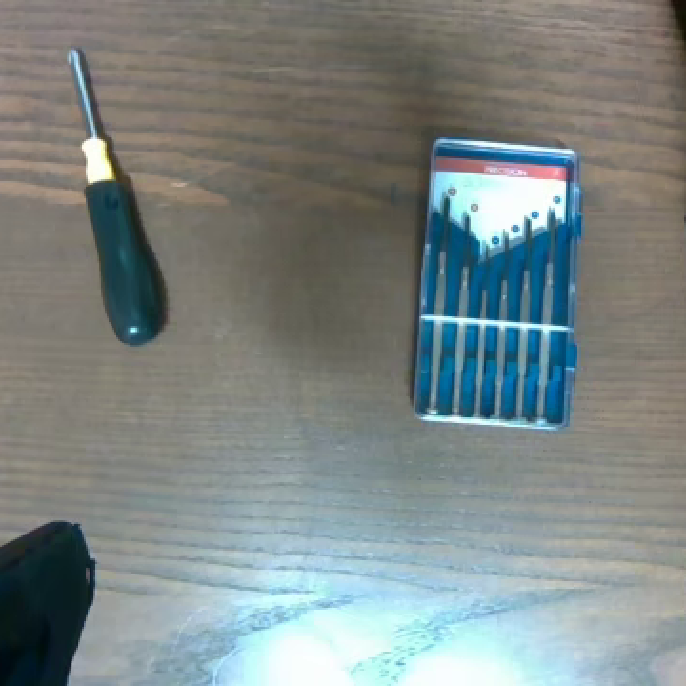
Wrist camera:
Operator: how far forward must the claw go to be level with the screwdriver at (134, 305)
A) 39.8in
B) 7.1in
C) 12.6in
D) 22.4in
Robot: B) 7.1in
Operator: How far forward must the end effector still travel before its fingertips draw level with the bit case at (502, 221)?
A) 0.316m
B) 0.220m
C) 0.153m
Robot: B) 0.220m
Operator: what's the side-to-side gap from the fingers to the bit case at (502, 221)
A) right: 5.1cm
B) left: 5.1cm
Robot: A) right: 5.1cm
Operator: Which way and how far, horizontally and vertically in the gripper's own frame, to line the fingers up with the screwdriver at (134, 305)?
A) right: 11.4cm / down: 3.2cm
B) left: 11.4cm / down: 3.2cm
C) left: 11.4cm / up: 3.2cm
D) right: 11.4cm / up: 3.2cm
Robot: B) left: 11.4cm / down: 3.2cm
